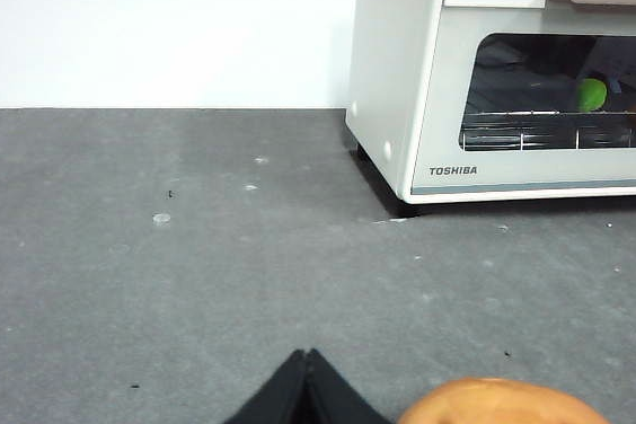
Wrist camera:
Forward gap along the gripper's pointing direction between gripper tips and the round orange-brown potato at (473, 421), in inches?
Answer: 2.2 in.
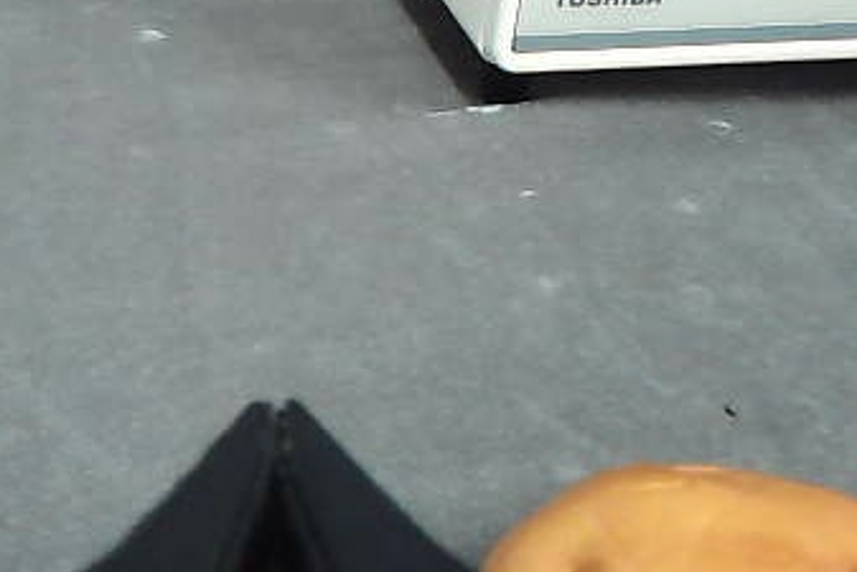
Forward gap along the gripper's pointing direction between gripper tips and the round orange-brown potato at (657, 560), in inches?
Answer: 2.2 in.
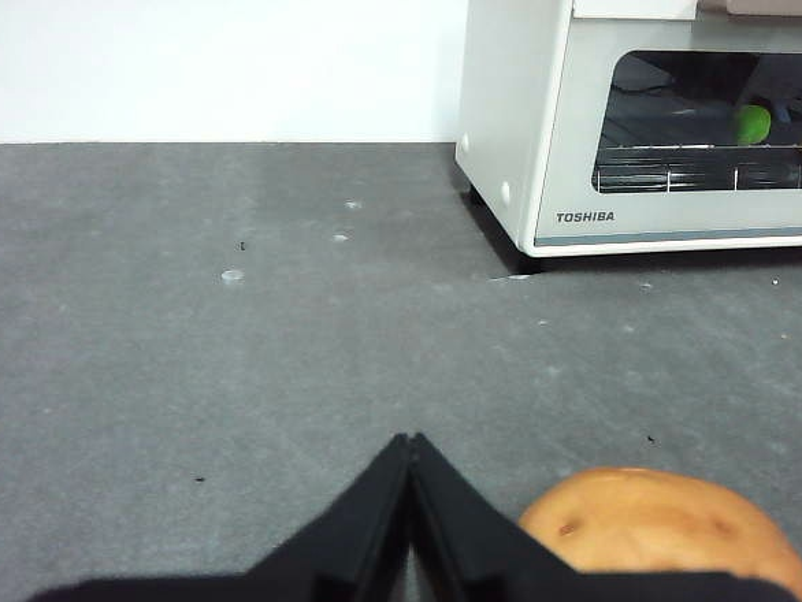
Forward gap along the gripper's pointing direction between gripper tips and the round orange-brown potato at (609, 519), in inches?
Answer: 2.3 in.
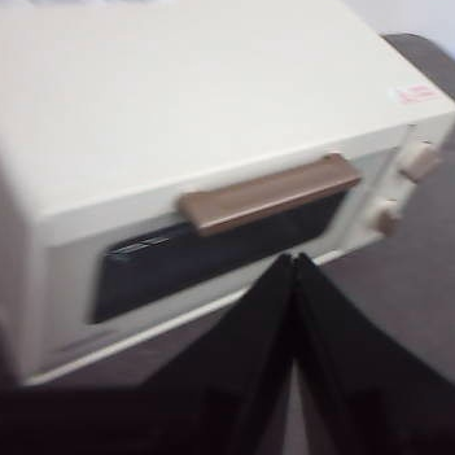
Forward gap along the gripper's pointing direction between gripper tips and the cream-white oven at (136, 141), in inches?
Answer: 8.7 in.
